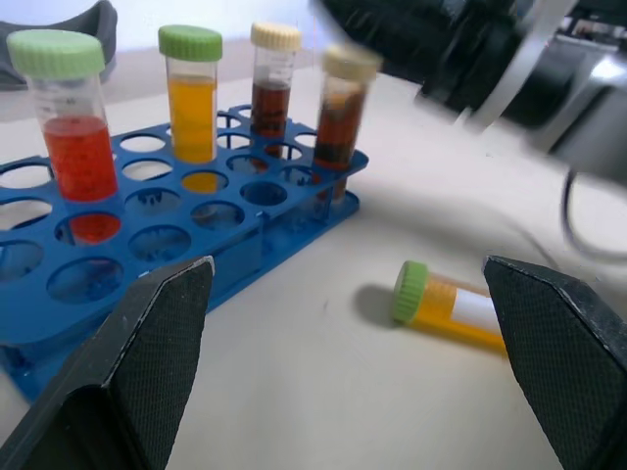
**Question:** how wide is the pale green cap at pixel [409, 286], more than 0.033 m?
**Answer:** No

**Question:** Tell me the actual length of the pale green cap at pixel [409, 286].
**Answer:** It's about 0.034 m long.

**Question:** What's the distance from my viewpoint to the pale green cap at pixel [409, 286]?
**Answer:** The depth is 0.206 m.

